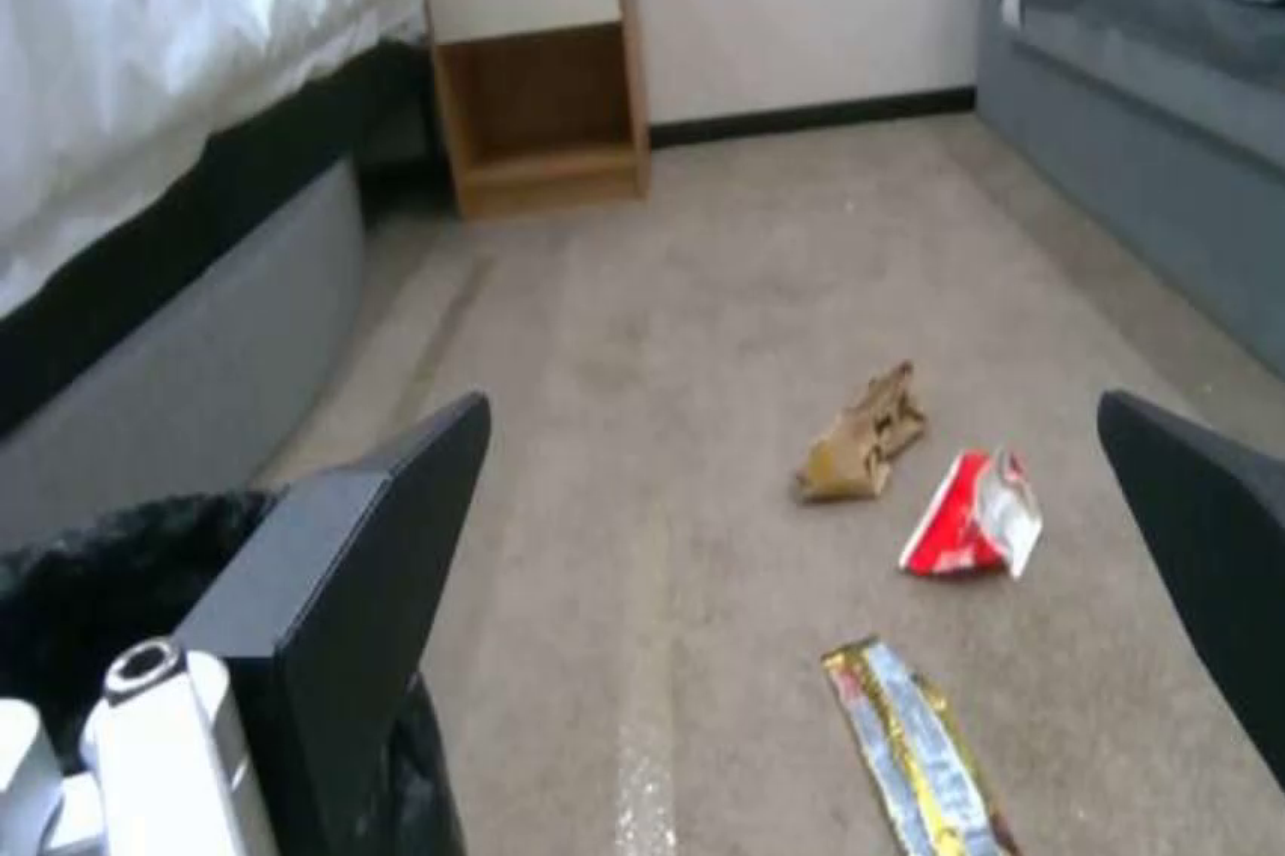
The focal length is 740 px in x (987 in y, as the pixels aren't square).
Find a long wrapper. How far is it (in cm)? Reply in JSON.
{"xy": [923, 764], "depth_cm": 52.3}
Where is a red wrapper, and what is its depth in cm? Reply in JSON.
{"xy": [976, 517], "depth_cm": 66.6}
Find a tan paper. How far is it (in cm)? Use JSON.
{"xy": [863, 436], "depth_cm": 77.9}
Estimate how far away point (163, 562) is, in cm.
31.8
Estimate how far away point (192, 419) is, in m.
0.792
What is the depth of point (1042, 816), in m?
0.499
